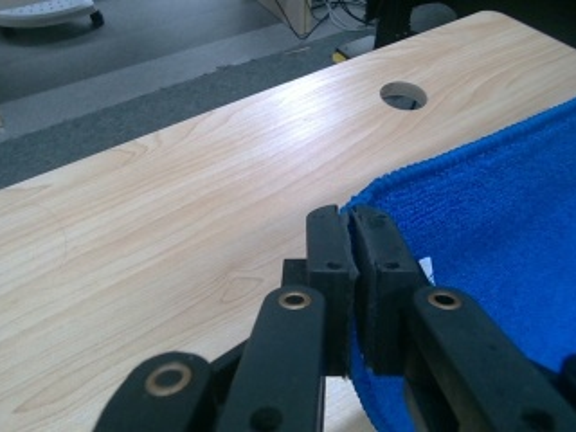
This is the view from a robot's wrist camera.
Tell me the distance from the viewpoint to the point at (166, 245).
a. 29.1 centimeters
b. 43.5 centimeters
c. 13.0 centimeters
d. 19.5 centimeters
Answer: a. 29.1 centimeters
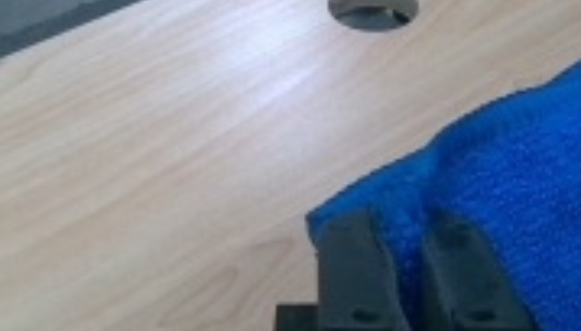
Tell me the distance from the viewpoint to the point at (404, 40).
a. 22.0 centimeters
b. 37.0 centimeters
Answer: b. 37.0 centimeters
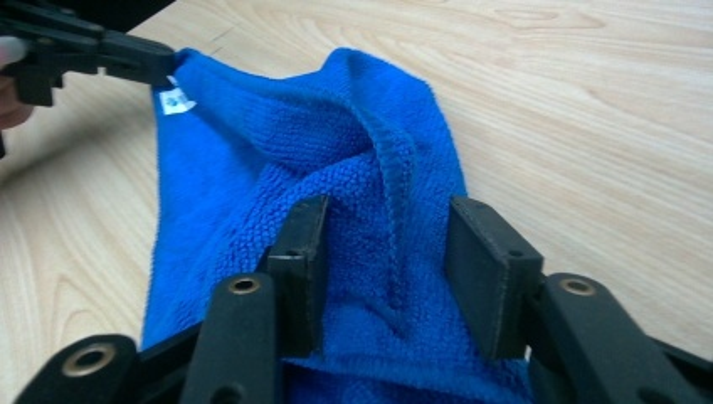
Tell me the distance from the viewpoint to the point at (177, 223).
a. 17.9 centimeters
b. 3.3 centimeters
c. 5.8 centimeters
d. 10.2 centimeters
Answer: a. 17.9 centimeters
